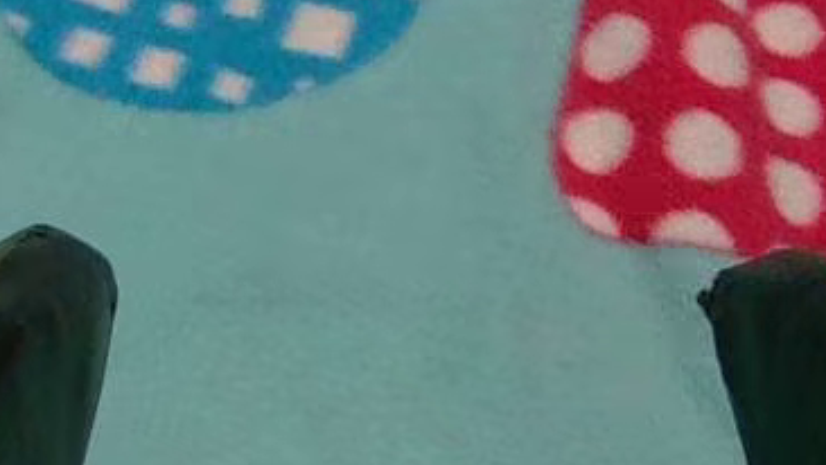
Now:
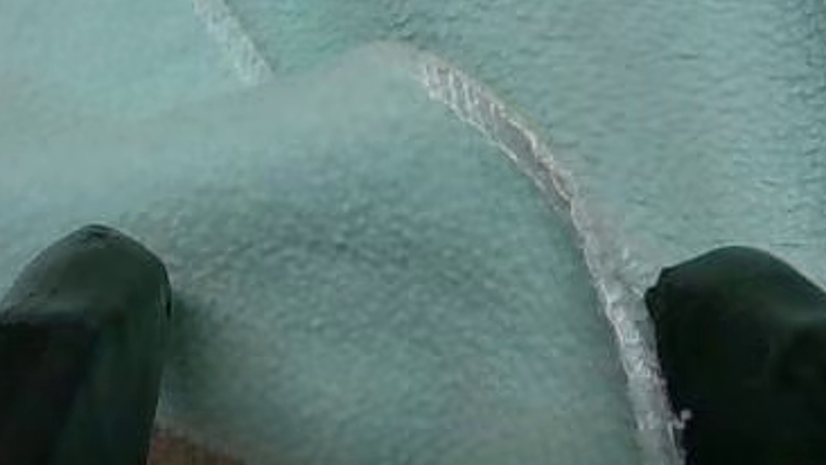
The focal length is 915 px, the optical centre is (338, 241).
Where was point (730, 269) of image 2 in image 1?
on the gripper
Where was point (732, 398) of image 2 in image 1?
on the gripper
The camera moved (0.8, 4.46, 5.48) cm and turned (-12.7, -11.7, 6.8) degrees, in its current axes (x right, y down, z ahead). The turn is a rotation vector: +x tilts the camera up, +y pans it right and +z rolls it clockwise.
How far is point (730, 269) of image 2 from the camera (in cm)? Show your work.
Same point in image 1: it moves with the camera, so can't triangulate
Depth ≈ 8.1 cm
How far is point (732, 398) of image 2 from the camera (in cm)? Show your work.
Same point in image 1: it moves with the camera, so can't triangulate
Depth ≈ 7.6 cm
